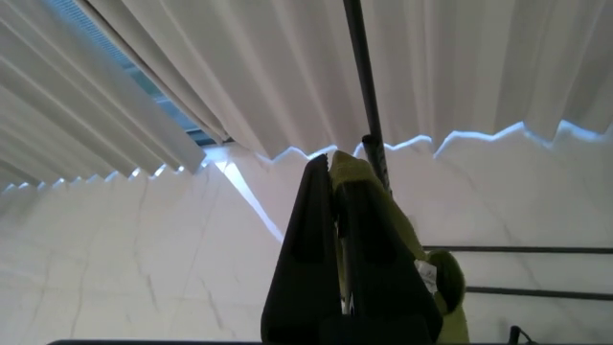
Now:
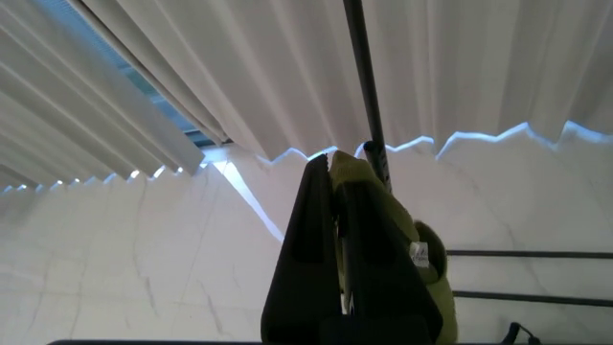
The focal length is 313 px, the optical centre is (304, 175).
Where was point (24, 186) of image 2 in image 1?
[26, 184]
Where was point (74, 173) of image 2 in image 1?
[76, 171]
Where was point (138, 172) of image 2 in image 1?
[139, 170]
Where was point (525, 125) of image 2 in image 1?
[520, 124]
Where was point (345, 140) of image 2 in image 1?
[344, 139]
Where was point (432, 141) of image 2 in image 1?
[430, 140]
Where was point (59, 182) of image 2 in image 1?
[61, 180]
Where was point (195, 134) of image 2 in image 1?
[197, 133]
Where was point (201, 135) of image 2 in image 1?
[203, 134]
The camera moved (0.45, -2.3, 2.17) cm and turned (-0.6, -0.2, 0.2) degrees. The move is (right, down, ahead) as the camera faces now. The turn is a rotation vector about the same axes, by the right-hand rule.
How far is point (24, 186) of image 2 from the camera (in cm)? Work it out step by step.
In image 1: (26, 184)
Lens distortion: small
Corrected for the turn = (26, 184) rotated by (0.6, 0.2, -0.2) degrees = (28, 182)
Parallax in x = 28 - 24 = 4 px, too small to triangulate
Depth by eye: about 227.4 cm
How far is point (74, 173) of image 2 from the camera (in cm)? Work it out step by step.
In image 1: (76, 171)
Lens distortion: small
Corrected for the turn = (76, 171) rotated by (0.6, 0.2, -0.2) degrees = (78, 169)
Parallax in x = 78 - 74 = 4 px, too small to triangulate
Depth by eye: about 202.2 cm
